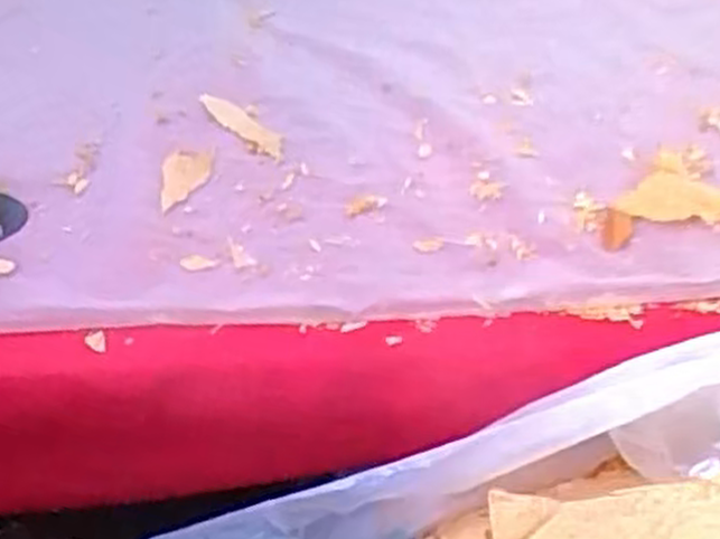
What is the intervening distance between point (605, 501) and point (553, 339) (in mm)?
133

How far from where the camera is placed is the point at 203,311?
1.996 ft

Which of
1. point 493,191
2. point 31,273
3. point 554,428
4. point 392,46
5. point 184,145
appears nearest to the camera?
point 554,428

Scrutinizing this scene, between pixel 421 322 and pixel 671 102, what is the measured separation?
386 millimetres

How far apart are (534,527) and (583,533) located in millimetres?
25

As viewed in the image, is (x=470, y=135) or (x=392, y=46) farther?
(x=392, y=46)

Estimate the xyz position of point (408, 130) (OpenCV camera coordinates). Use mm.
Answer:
(43, -125, 803)

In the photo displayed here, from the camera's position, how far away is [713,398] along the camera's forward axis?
1.604 ft

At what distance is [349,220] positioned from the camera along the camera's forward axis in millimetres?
710

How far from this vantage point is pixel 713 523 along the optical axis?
1.529 ft

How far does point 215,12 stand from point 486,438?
64.2cm

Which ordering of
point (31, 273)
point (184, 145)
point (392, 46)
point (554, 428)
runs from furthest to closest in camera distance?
point (392, 46)
point (184, 145)
point (31, 273)
point (554, 428)

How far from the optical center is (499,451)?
1.662 feet

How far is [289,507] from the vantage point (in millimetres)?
528

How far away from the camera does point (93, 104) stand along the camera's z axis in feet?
2.923

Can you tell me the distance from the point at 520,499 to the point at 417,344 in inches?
5.33

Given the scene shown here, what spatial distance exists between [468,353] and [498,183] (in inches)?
7.75

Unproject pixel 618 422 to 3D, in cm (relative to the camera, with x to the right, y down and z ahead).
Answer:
(13.9, 8.2, 48.9)

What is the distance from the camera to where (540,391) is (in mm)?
565

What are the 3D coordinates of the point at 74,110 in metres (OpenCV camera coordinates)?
(-0.288, -0.161, 0.890)

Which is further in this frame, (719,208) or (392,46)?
(392,46)

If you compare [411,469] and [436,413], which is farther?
[436,413]

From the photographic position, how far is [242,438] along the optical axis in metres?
0.598
